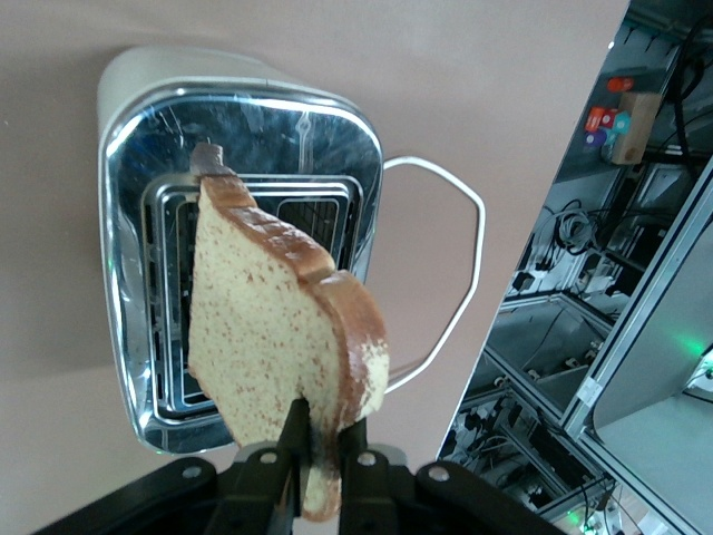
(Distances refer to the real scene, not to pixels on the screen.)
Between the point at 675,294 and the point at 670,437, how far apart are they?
60.6 cm

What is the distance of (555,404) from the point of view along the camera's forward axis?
1.416 meters

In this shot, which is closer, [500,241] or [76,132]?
[76,132]

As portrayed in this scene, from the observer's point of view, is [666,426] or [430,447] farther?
[666,426]

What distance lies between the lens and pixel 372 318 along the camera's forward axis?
0.431 feet

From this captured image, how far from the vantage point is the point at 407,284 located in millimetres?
583

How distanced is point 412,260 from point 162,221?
0.395 meters

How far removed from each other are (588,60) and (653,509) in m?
1.260

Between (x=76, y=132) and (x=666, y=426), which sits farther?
(x=666, y=426)

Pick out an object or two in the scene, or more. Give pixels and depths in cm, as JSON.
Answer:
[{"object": "bread", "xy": [269, 336], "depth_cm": 15.8}, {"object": "cream toaster", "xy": [135, 123], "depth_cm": 18.6}]

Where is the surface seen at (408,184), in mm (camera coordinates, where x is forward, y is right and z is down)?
(501, 57, -98)

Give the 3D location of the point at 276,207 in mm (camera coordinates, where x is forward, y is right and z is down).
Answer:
(235, -45, -34)

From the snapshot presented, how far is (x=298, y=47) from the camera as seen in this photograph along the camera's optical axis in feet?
1.215

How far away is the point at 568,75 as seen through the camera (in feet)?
1.756

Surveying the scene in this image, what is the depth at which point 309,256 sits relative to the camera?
14.4cm

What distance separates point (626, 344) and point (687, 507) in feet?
1.580

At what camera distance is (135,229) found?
0.678 feet

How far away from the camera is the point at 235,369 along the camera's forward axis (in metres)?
0.187
